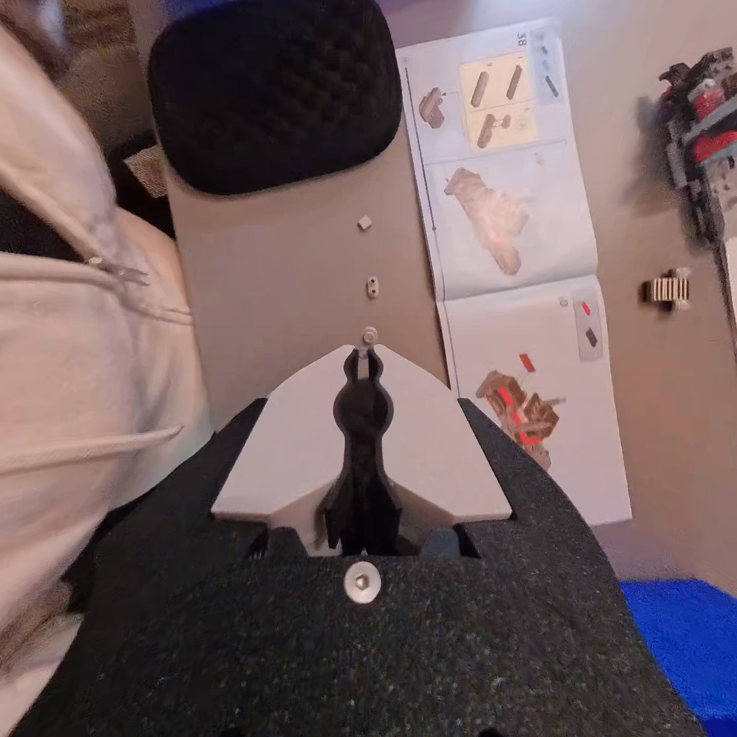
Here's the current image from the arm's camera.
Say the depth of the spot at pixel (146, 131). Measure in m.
0.315 m
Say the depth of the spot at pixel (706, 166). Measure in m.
0.223 m
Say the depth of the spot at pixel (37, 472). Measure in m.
0.128 m
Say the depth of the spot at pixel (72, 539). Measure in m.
0.151 m
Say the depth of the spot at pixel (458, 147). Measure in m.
0.242 m
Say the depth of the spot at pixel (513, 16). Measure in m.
0.238 m
